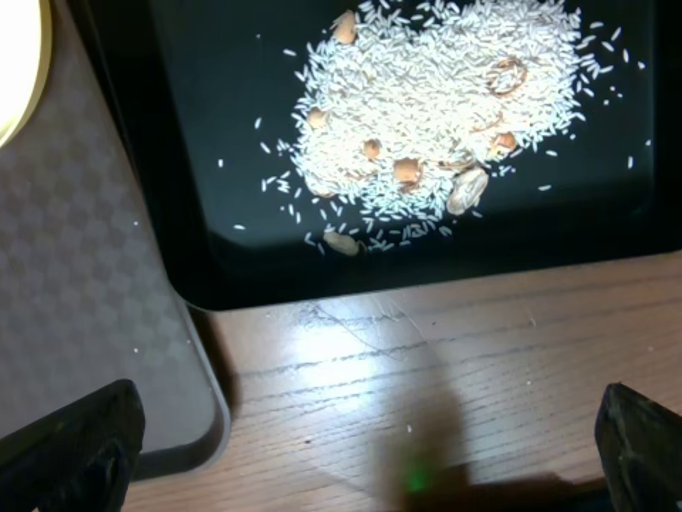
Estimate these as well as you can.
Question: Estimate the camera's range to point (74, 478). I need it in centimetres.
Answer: 8 centimetres

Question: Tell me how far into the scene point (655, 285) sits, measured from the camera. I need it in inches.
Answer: 10 inches

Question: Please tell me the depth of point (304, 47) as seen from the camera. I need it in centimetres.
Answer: 24 centimetres

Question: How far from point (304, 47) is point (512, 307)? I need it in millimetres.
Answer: 186 millimetres

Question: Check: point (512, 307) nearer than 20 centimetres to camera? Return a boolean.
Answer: false

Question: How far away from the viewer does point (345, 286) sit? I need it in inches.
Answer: 10 inches

